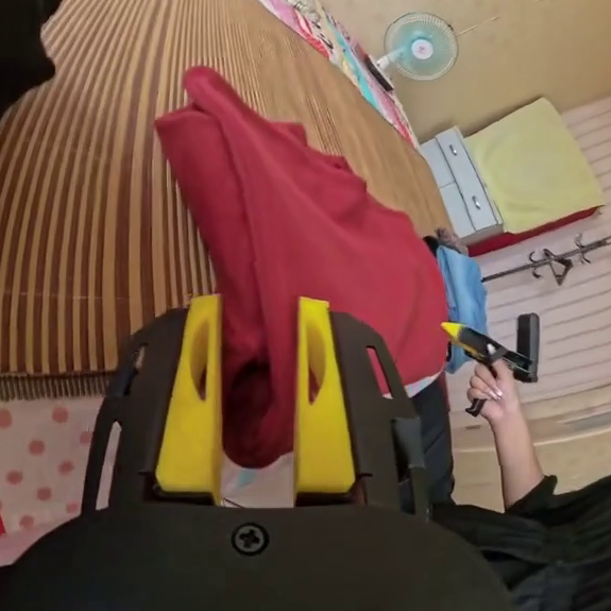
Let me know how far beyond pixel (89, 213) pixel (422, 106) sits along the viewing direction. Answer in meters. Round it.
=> about 2.04 metres
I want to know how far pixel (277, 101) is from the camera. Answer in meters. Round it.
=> about 0.47 metres
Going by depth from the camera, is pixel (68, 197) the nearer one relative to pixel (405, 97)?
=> yes
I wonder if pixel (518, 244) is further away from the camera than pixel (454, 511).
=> yes
